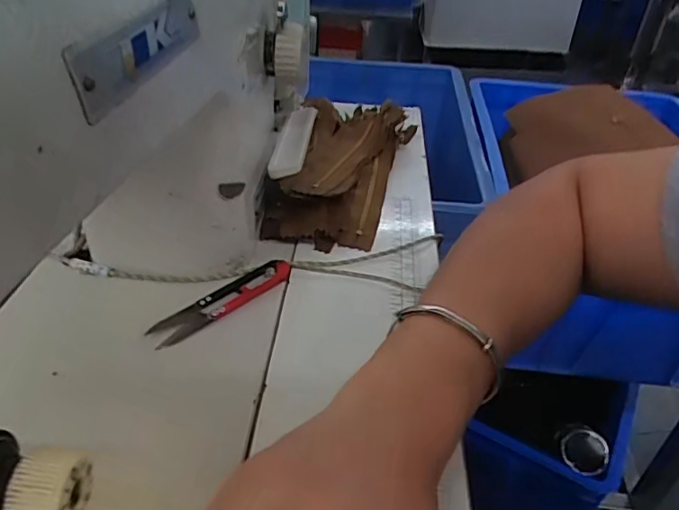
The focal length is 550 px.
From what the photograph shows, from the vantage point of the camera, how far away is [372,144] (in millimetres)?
531

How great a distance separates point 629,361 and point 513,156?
0.34m

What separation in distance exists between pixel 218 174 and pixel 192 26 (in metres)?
0.11

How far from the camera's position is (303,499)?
18.4 cm

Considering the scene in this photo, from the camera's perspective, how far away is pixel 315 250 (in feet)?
1.38

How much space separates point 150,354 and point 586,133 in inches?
30.94

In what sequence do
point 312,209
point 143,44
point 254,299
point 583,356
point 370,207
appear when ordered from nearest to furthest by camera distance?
point 143,44, point 254,299, point 312,209, point 370,207, point 583,356

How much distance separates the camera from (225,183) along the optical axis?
35.0cm

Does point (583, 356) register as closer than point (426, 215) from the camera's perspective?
No

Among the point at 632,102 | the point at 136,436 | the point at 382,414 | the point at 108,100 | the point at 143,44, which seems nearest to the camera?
the point at 108,100

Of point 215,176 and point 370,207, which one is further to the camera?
point 370,207

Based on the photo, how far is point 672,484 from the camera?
84.8 centimetres

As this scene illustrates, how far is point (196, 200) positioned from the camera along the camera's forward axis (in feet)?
1.15

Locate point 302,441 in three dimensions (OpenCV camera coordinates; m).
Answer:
(-0.014, 0.072, 0.212)

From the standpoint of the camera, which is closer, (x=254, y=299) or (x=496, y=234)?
(x=496, y=234)

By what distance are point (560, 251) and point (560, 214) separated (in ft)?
0.07

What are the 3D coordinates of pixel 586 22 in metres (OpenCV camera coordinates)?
(1.111, -1.047, 2.468)

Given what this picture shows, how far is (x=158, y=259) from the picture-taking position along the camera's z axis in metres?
0.38

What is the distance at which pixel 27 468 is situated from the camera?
0.13 meters

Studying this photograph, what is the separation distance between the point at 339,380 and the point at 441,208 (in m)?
0.25

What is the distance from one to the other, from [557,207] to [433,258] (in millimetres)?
133

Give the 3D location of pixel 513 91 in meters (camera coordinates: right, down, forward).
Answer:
(0.302, -0.283, 0.952)

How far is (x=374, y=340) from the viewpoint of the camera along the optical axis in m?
0.42
